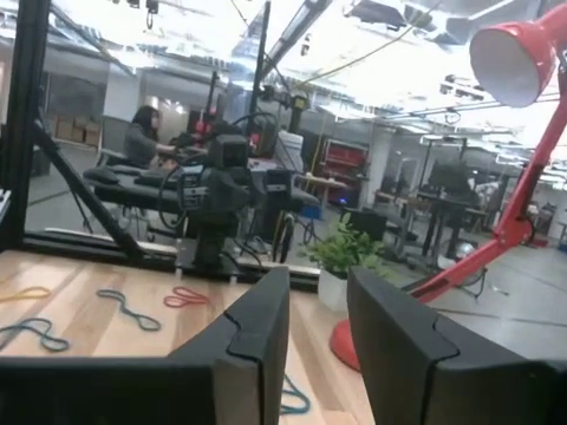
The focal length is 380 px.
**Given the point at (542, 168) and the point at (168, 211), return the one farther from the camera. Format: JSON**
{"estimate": "point at (168, 211)"}

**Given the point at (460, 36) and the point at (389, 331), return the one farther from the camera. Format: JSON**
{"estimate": "point at (460, 36)"}

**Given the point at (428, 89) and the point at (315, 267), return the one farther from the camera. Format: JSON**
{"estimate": "point at (428, 89)"}

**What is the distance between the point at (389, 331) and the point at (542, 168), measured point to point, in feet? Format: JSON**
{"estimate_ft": 2.0}

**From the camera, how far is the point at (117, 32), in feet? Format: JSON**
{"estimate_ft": 13.6}

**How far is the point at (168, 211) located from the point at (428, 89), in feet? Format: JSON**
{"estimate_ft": 14.1}

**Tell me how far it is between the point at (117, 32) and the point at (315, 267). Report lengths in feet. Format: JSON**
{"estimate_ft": 14.0}

